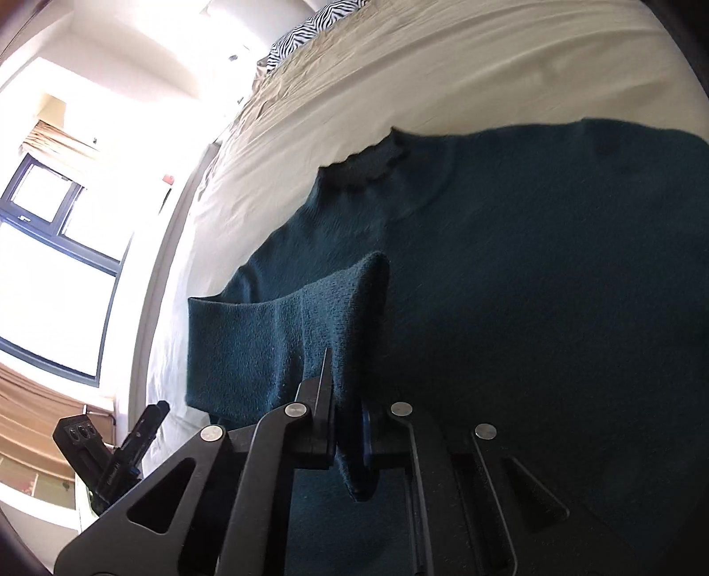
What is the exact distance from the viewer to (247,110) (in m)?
0.950

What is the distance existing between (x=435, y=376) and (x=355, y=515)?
126 mm

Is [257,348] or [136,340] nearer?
[257,348]

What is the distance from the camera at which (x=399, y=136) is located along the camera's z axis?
0.933 ft

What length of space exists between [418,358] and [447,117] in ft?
0.848

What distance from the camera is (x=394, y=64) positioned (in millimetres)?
371

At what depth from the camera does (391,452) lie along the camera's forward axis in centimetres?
6.5

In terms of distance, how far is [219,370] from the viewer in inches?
10.76

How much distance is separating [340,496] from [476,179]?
0.286m

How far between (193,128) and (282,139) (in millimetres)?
1682

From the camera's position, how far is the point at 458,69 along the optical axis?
26.8cm

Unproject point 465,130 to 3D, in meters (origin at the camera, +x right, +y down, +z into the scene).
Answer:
(0.123, -0.161, 0.234)

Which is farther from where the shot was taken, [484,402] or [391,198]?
[391,198]

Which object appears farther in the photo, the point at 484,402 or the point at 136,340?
the point at 136,340

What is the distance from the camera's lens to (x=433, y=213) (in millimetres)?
225

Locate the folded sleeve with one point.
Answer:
(283,336)

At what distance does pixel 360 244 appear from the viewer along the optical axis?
262 mm

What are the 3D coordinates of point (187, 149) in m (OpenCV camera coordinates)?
(-1.227, -1.046, 1.657)

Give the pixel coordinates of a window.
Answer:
(53, 274)
